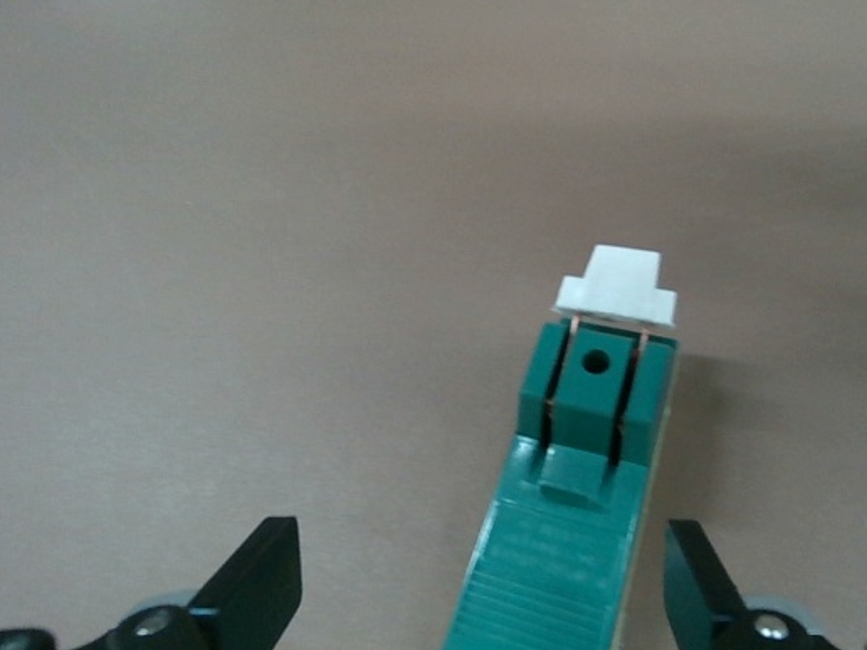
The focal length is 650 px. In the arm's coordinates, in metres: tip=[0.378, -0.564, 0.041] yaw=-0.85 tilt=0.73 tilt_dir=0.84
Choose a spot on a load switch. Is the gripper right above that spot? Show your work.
Load switch: pixel (580, 489)
Going straight down, the gripper lands at: (494, 579)
Offset right in the picture ≈ 0.026 m
Offset up in the picture ≈ 0.021 m
Picture right, in the arm's axes = (cos(yaw), sin(yaw)) = (cos(-0.85), sin(-0.85)) = (0.660, -0.751)
Picture up, in the arm's axes = (-sin(yaw), cos(yaw)) = (0.751, 0.660)
Move = offset right * picture right + offset up * picture up = 0.026 * (0.660, -0.751) + 0.021 * (0.751, 0.660) = (0.033, -0.006) m
New position = tip + move = (0.378, -0.564) + (0.033, -0.006) = (0.411, -0.570) m
Length of the move = sqrt(0.033^2 + (-0.006)^2) = 0.034 m
Lined up (within 0.02 m)? 0.034 >= 0.02, so no
